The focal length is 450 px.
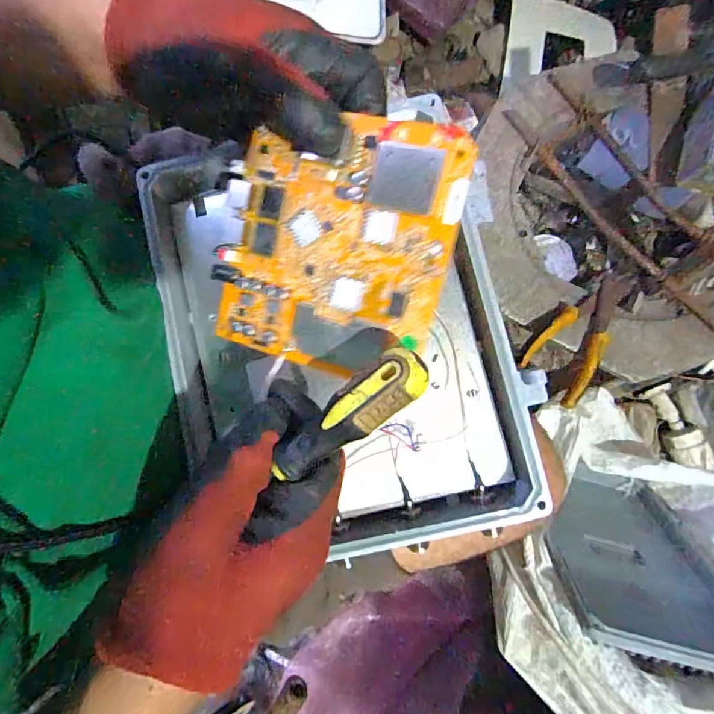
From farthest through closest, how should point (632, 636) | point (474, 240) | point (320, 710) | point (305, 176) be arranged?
point (320, 710) → point (632, 636) → point (474, 240) → point (305, 176)

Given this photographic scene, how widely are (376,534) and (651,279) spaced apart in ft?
1.488

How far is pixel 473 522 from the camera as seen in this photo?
0.946 feet

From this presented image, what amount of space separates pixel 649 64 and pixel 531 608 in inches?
26.28

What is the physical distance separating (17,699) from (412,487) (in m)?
0.220

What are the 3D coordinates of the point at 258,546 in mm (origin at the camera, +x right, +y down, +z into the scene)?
(-43, 80, 201)

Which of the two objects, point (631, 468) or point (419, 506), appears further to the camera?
point (631, 468)

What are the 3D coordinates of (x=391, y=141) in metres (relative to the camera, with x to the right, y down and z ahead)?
(0.017, -0.108, 0.213)

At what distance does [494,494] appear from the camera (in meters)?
0.309

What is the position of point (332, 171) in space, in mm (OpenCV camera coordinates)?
(-13, -97, 222)

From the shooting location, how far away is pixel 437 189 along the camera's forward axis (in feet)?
0.695

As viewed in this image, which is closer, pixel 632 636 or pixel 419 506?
pixel 419 506

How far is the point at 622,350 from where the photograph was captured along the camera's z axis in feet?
1.706

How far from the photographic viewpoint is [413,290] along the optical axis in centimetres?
22.4

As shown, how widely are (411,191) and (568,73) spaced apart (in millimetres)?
491

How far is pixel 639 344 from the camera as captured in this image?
0.522 meters

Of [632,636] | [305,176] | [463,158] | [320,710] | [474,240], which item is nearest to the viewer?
[463,158]

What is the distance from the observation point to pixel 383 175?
0.713 feet

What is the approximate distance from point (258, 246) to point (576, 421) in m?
0.447

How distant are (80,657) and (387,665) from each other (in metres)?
0.597

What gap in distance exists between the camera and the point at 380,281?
0.228 m

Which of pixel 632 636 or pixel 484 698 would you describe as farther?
pixel 484 698

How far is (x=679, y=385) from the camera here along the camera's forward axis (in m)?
0.825
